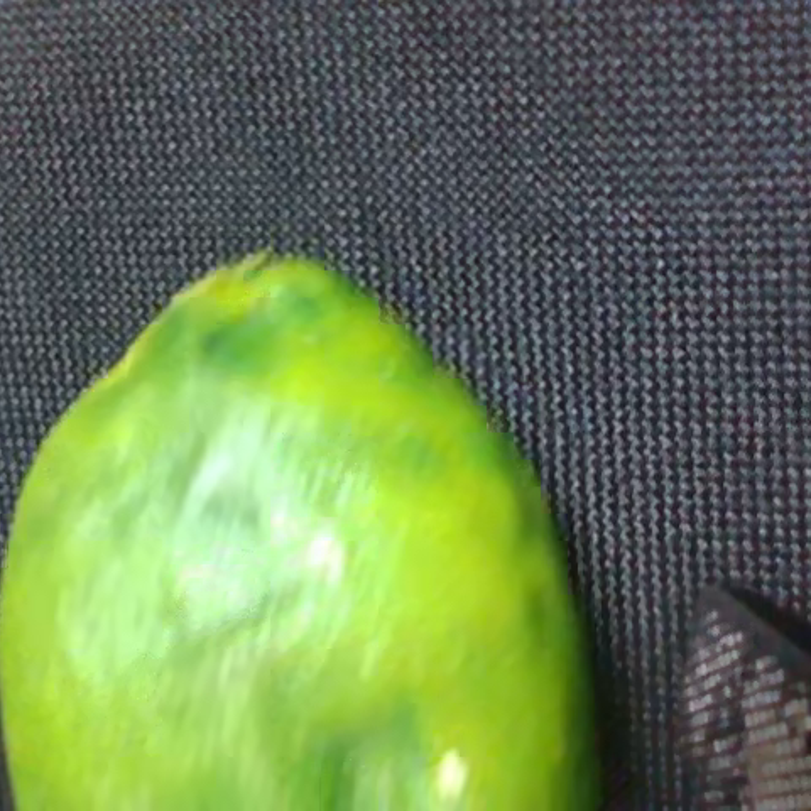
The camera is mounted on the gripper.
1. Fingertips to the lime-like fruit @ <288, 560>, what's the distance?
about 34mm
